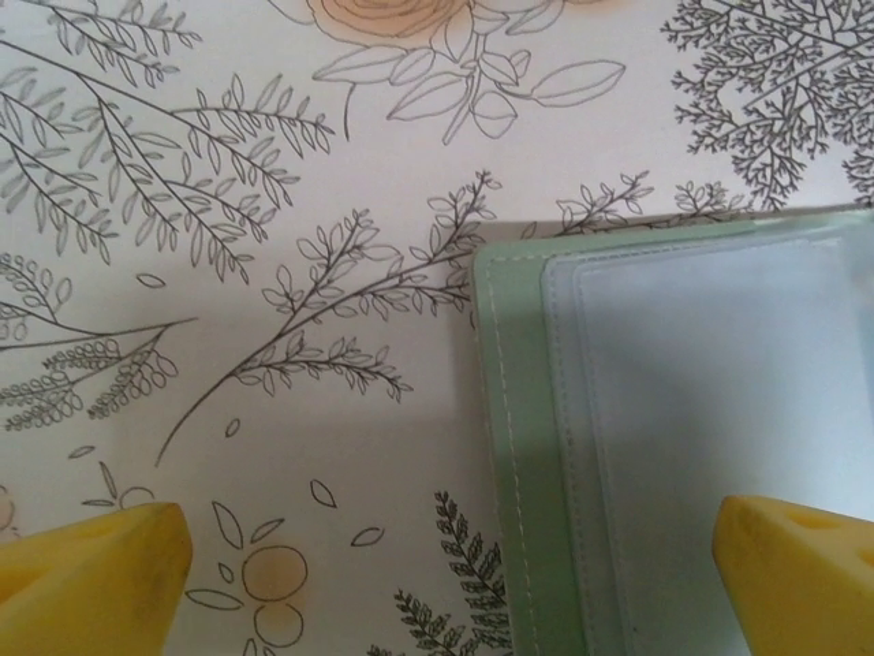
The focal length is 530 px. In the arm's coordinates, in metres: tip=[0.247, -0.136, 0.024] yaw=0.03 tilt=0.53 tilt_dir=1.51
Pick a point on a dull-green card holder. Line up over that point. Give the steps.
Dull-green card holder: at (551, 584)
Going straight down, the gripper lands at: (448, 506)
Error right in the image: about 0.019 m
Error up in the image: about -0.014 m
Image right, in the arm's axes = (cos(yaw), sin(yaw)) = (cos(0.03), sin(0.03)) = (1.000, 0.030)
Image up, in the arm's axes = (-sin(yaw), cos(yaw)) = (-0.030, 1.000)
Move = error right * image right + error up * image up = 0.019 * (1.000, 0.030) + (-0.014) * (-0.030, 1.000) = (0.019, -0.013) m
New position = tip + move = (0.247, -0.136) + (0.019, -0.013) = (0.266, -0.149) m
Length of the move = sqrt(0.019^2 + (-0.013)^2) = 0.023 m
Lined up before moving (within 0.02 m)? 0.023 >= 0.02, so no
